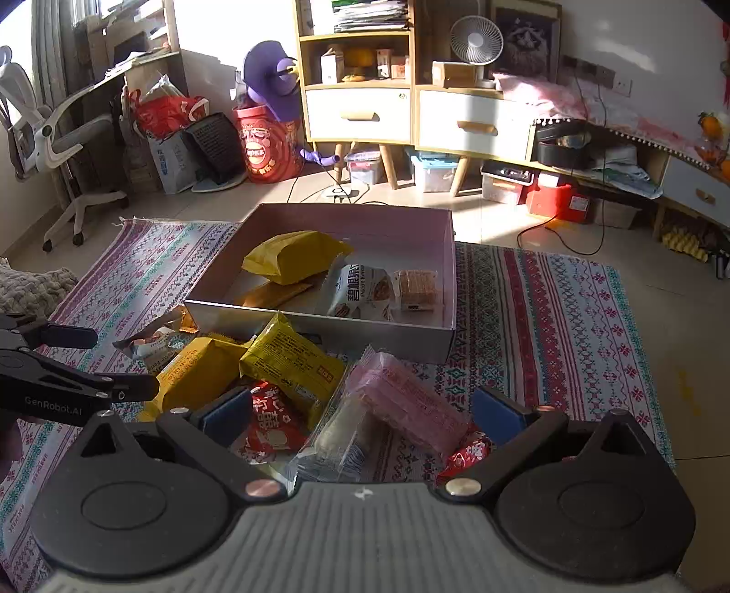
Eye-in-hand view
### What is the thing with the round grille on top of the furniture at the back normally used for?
Blowing air to cool people

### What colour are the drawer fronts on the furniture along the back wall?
White

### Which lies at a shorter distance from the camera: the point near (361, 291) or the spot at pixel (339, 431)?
Going with the spot at pixel (339, 431).

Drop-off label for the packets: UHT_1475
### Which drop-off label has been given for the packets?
The packets' drop-off label is UHT_1475.

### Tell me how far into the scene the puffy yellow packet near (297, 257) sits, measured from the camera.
It's roughly 13.1 in from the lens.

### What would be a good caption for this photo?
A robot gripper hovers over assorted snack packets lying beside an open box on a patterned rug.

